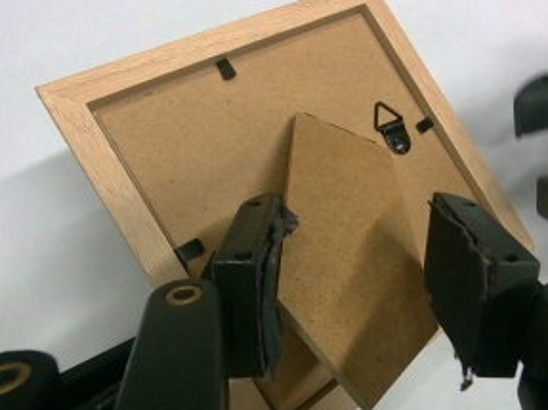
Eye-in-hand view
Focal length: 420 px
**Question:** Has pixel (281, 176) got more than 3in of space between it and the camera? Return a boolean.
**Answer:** True

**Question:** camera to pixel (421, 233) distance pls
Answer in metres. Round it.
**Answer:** Approximately 0.13m.

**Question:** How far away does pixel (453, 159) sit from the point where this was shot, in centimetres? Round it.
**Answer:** Approximately 15cm.

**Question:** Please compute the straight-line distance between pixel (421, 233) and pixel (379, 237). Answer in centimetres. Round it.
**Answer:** Approximately 4cm.

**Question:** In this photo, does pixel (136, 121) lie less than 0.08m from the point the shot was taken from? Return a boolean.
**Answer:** False

